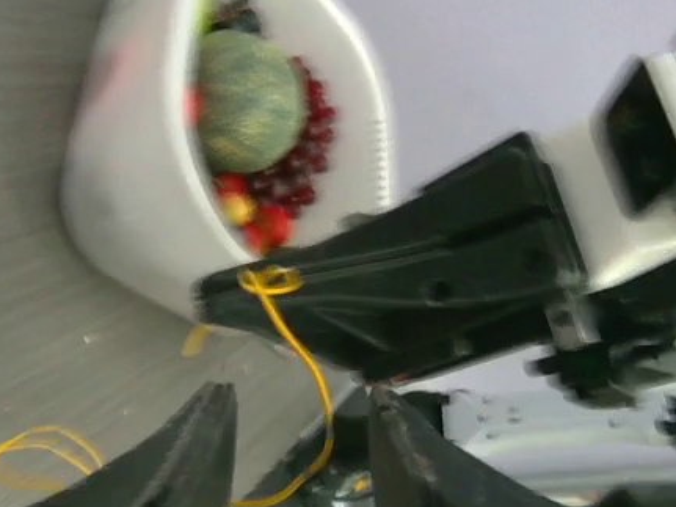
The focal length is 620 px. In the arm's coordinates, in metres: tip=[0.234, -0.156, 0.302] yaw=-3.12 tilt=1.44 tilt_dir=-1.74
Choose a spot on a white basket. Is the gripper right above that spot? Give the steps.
White basket: at (143, 215)
Spot straight below the gripper: left of the picture
Offset right in the picture ≈ 0.094 m
Offset up in the picture ≈ 0.185 m
Picture right, in the arm's axes = (cos(yaw), sin(yaw)) = (cos(-3.12), sin(-3.12)) = (-1.000, -0.022)
Picture up, in the arm's axes = (-sin(yaw), cos(yaw)) = (0.022, -1.000)
Move = offset right × picture right + offset up × picture up = 0.094 × (-1.000, -0.022) + 0.185 × (0.022, -1.000) = (-0.090, -0.187) m
Target = tip + move = (0.234, -0.156) + (-0.090, -0.187) = (0.144, -0.343) m
Length of the move = √((-0.090)² + (-0.187)²) = 0.208 m
Lined up (within 0.02 m)? 0.208 ≥ 0.02, so no
